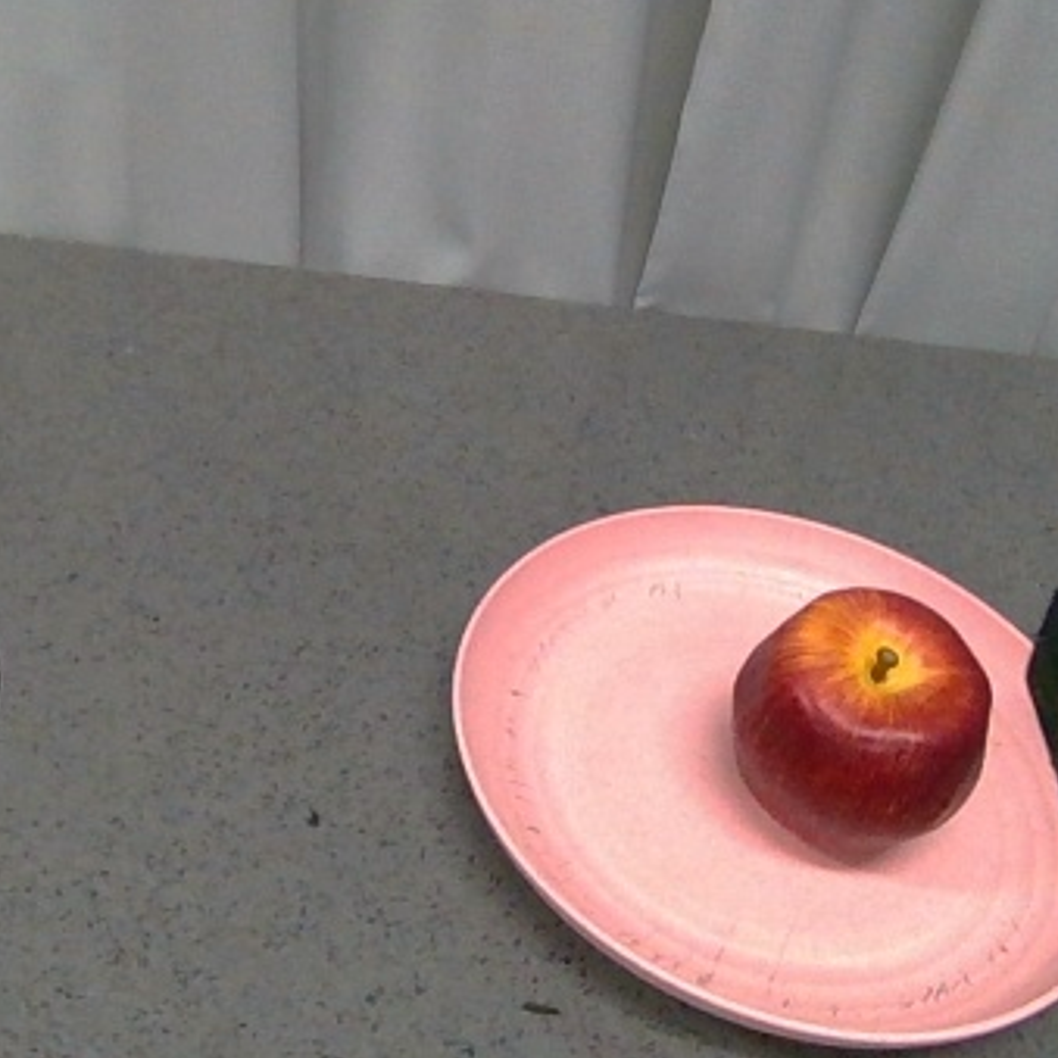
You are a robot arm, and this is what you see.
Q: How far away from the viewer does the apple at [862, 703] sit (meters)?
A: 0.378 meters.
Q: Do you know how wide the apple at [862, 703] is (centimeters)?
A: 8.3 centimeters.
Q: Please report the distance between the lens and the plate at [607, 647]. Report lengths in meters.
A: 0.485 meters.
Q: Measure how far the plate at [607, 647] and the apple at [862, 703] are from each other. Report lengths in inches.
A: 4.8 inches.
